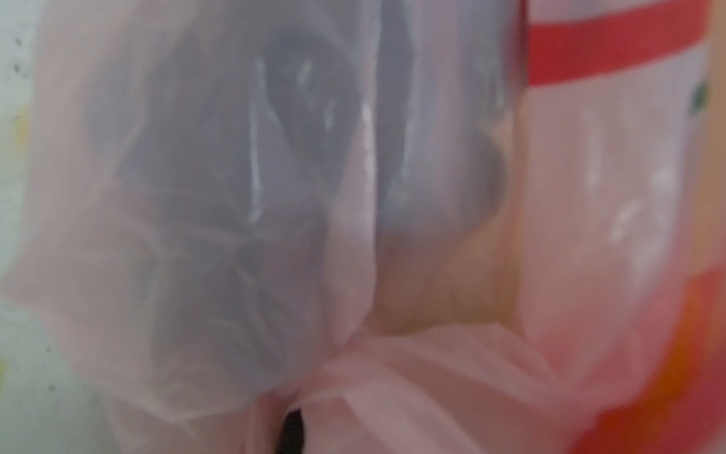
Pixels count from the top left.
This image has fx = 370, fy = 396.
<question>What's the distance to point (22, 43) from the camera position? Reply in plain English.</question>
<answer>It's 6.7 cm away.</answer>
<question>How far is point (4, 258) from where the picture was taken? Reply in plain English.</question>
<answer>I'd estimate 7.1 cm.</answer>
<question>Quick one: depth of point (21, 24)? Reply in plain English.</question>
<answer>It's roughly 6.6 cm from the lens.</answer>
<question>how far away is point (5, 205) from the camera in this shot
Reply in plain English.</question>
<answer>Looks like 6.9 cm.</answer>
<question>Along the viewing direction, how far away is point (8, 171)? Reply in plain English.</question>
<answer>The depth is 6.9 cm.</answer>
<question>How far off is point (64, 385) from whoever took this picture? Reply in plain English.</question>
<answer>Looks like 7.9 cm.</answer>
